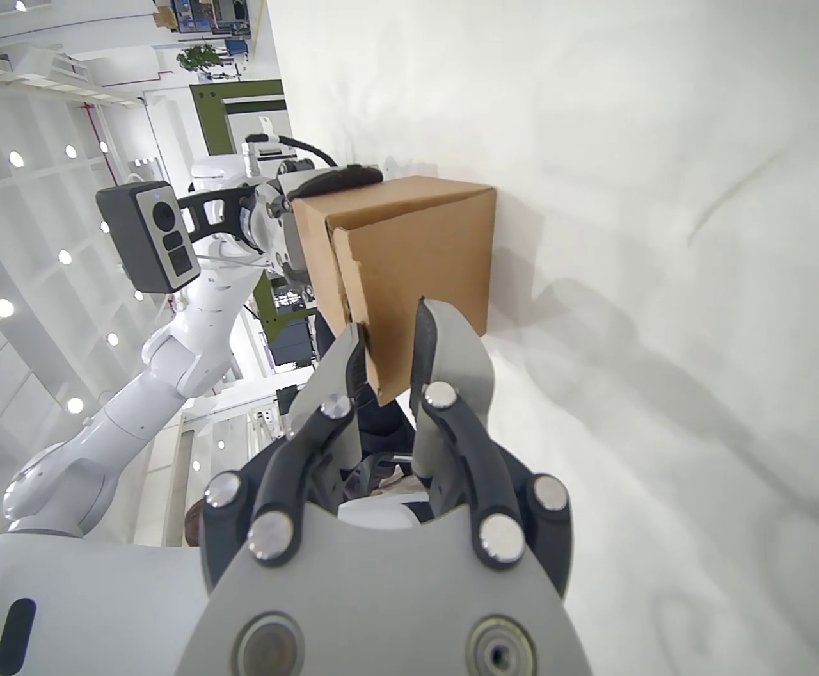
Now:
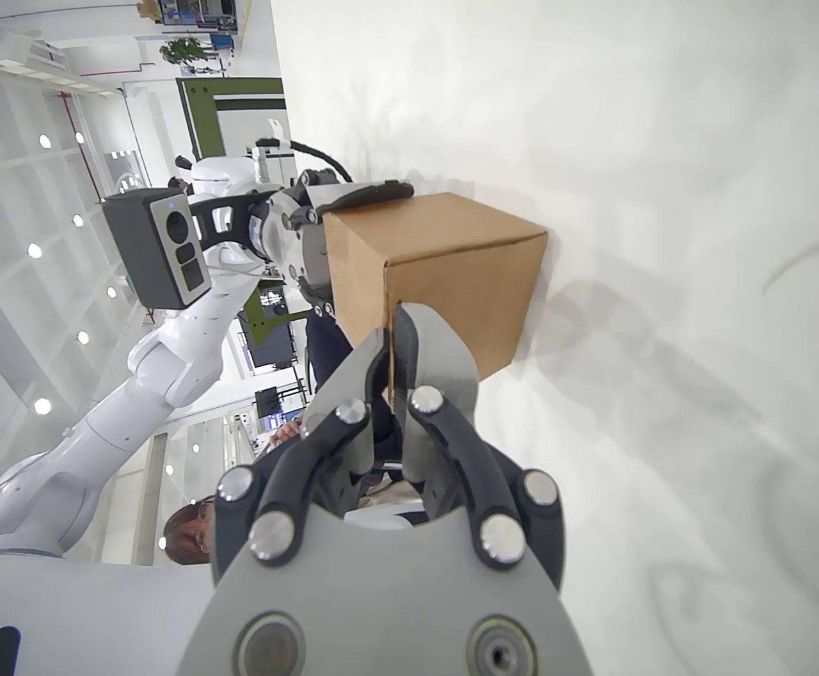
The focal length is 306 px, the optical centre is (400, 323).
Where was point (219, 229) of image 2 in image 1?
[211, 221]
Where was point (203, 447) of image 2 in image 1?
[228, 444]
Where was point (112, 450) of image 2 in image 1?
[128, 438]
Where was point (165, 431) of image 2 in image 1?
[191, 427]
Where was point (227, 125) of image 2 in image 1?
[236, 128]
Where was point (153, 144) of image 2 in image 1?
[174, 151]
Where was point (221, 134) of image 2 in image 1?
[230, 136]
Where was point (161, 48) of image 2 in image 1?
[178, 56]
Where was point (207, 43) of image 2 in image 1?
[222, 49]
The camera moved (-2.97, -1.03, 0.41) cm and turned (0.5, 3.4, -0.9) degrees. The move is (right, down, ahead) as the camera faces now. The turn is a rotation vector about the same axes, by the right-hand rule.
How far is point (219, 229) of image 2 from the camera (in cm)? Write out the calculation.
Match in image 1: (211, 221)
Lens distortion: small
With the camera's turn undone = (211, 221) rotated by (-0.5, -3.4, 0.9) degrees = (187, 217)
Shift in x = 187 − 219 = -32 px
Pixels from centre = 187 − 400 = -213 px
Depth = (focal length × move right − pixels from centre × move ahead) / shift = (306 × (-2.97) − (-213) × 0.41) / (-32) = (-908.82 − (-87.33)) / (-32) = -821.49 / (-32) = 25.7 cm
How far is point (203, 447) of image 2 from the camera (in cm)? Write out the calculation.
Match in image 1: (228, 444)
Lens distortion: small
With the camera's turn undone = (228, 444) rotated by (-0.5, -3.4, 0.9) degrees = (201, 449)
Shift in x = 201 − 203 = -2 px, too small to triangulate
Depth by eye ≈ 581.4 cm
